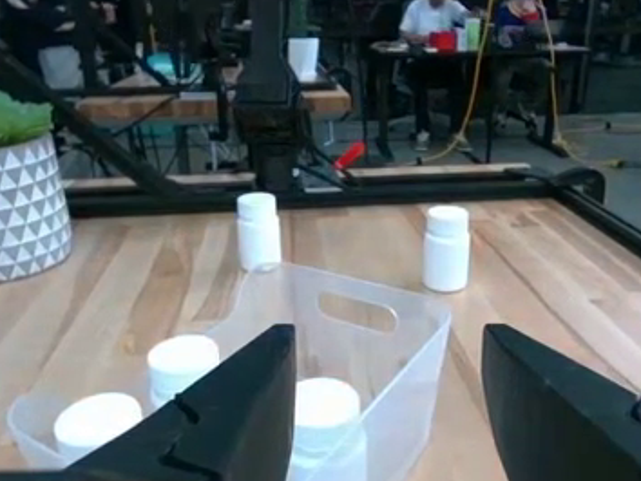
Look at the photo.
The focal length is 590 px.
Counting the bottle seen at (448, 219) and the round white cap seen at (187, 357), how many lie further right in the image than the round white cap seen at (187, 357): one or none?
One
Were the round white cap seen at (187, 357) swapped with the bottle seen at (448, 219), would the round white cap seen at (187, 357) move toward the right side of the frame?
Yes
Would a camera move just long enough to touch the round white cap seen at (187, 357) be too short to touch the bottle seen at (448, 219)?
Yes
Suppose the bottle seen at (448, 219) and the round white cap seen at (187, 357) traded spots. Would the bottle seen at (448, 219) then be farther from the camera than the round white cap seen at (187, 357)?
No
